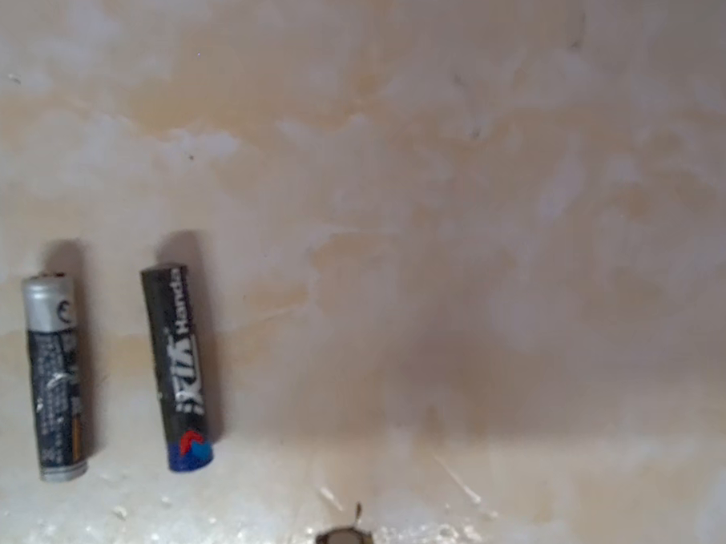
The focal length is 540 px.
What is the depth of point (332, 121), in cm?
11.9
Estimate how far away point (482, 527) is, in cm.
13.2
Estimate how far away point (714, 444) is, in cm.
13.0
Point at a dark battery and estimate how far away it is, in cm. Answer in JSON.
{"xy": [167, 292], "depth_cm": 11.6}
